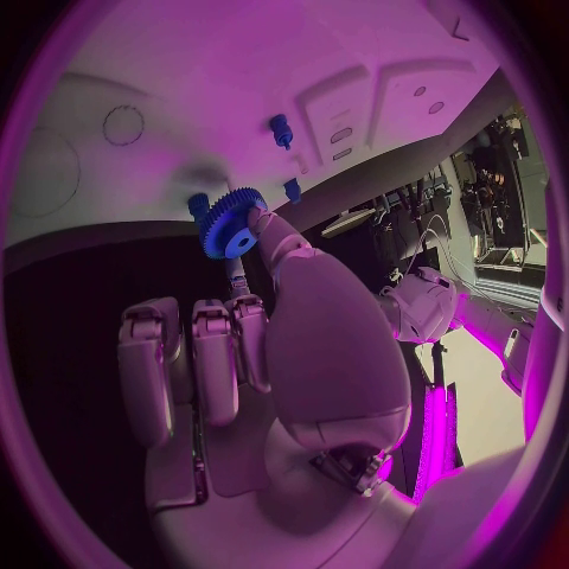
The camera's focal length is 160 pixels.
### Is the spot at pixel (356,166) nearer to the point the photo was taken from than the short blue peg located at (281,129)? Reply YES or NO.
NO

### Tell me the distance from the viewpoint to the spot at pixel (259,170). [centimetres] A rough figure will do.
approx. 15 cm

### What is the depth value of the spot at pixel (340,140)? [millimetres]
approx. 132 mm

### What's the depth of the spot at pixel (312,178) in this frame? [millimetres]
approx. 219 mm

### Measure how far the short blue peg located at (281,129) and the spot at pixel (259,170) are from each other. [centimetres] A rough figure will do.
approx. 6 cm

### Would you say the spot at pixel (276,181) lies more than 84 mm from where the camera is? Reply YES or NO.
YES

